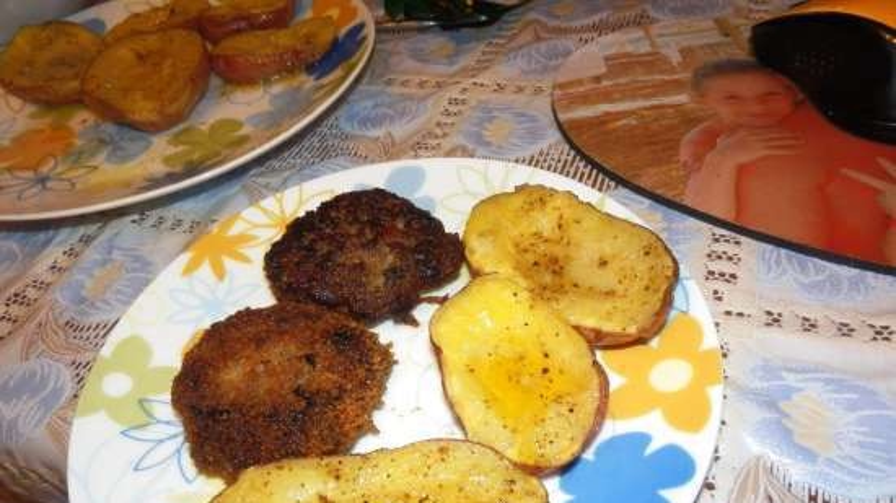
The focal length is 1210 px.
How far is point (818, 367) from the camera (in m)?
0.43
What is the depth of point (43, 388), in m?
0.46
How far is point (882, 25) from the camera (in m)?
0.51
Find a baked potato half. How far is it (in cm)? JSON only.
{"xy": [575, 261], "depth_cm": 44.5}
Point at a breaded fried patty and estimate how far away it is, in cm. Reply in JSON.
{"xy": [279, 386], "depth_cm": 41.9}
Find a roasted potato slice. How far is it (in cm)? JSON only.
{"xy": [391, 479], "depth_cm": 38.4}
